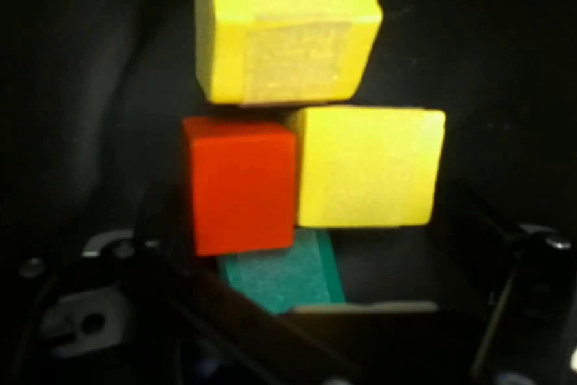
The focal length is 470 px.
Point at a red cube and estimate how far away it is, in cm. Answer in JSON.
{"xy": [243, 188], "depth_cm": 12.9}
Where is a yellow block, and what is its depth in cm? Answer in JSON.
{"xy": [369, 167], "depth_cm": 13.2}
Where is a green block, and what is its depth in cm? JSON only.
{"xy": [291, 275], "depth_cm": 14.1}
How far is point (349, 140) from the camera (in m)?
0.13
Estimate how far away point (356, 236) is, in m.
0.17
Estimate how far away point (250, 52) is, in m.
0.11
